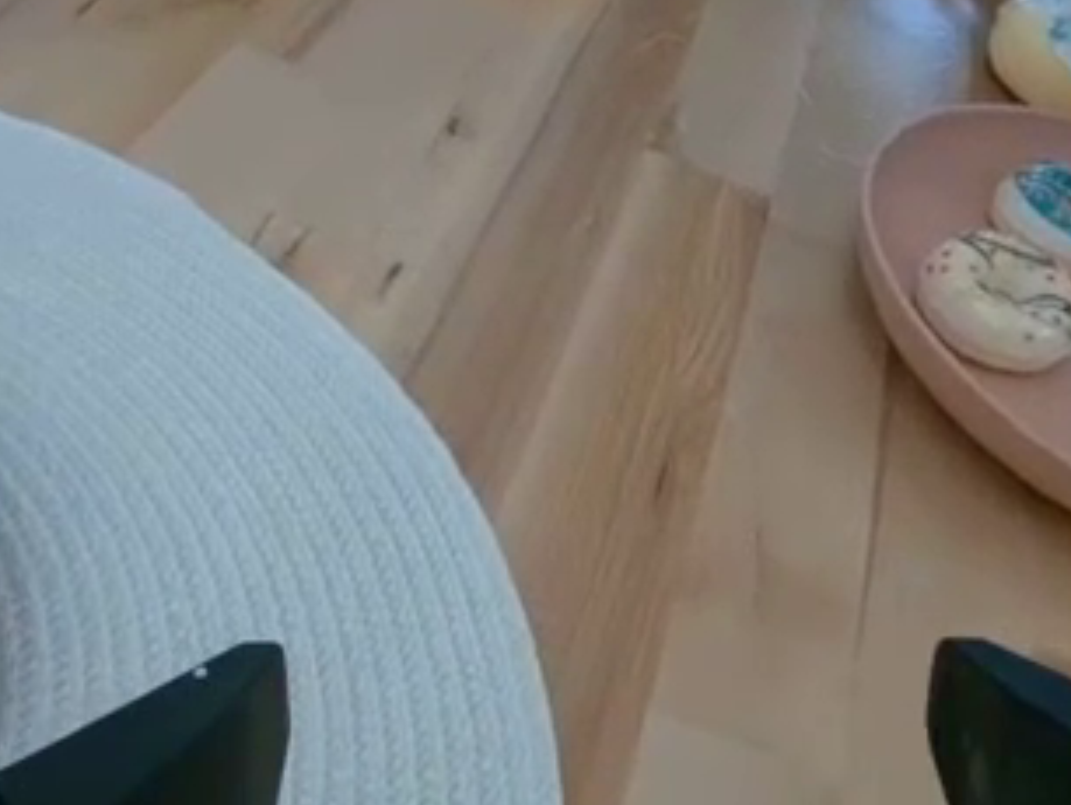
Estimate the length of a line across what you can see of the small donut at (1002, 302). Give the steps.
Actual span ≈ 4.6 cm
Edge pixels: (944, 246), (1058, 360)
Span in pixels = √((1058 - 944)² + (360 - 246)²) = 161 px
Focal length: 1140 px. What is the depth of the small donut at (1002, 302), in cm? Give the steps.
Distance from the camera = focal length · actual span / span in pixels = 1140 · 4.6 / 161 = 32.6 cm
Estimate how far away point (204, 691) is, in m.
0.09
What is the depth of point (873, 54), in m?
0.45
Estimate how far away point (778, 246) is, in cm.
34.8
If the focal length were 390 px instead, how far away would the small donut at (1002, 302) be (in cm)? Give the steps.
Distance from the camera = focal length · actual span / span in pixels = 390 · 4.6 / 161 = 11.1 cm
